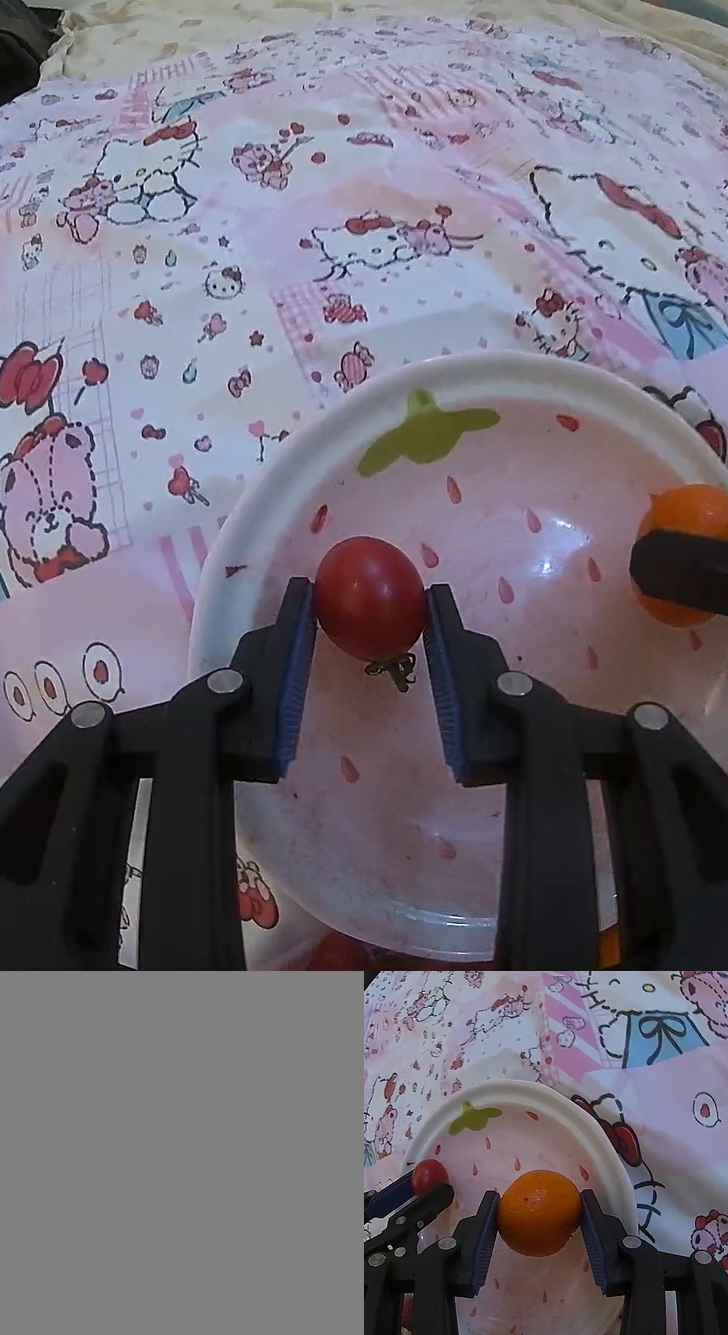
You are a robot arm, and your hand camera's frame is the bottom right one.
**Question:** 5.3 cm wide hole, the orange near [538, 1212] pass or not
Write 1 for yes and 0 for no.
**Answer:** 1

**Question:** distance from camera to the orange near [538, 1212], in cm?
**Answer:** Roughly 9.8 cm.

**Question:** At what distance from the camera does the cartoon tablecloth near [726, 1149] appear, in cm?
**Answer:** Its depth is about 8.8 cm.

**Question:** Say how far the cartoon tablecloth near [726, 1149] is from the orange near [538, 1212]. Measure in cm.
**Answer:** roughly 9.0 cm

